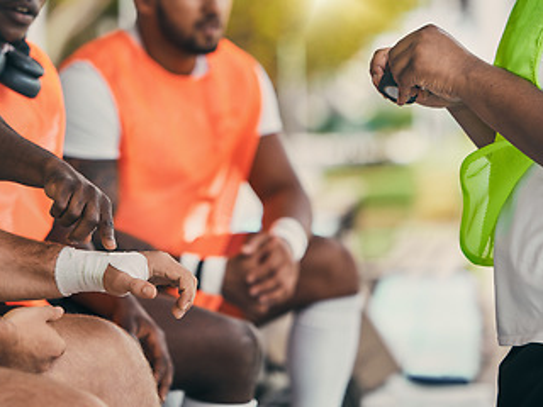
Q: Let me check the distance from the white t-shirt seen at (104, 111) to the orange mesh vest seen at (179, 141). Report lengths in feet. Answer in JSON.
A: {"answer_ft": 0.7}
